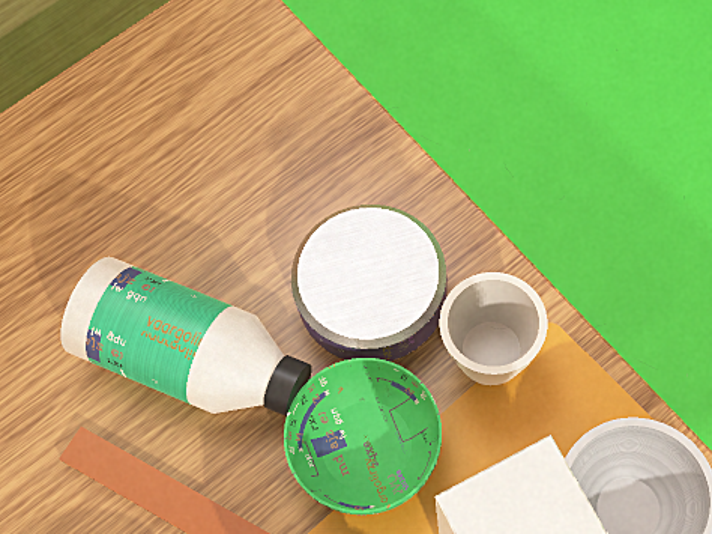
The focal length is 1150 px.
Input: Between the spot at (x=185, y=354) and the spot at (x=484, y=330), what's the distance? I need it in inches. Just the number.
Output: 6.4
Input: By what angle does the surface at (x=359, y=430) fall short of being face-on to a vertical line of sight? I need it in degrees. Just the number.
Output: 0
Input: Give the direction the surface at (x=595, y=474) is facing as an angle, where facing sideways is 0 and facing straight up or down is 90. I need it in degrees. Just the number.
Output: 47
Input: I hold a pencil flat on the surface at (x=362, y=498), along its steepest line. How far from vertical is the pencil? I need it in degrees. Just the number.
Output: 50
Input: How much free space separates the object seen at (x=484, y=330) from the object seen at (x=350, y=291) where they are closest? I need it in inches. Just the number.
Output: 0.3
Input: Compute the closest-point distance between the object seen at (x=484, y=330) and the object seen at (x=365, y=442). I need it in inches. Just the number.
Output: 0.8
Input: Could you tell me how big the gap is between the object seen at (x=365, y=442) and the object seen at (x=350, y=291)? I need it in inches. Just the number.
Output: 0.2
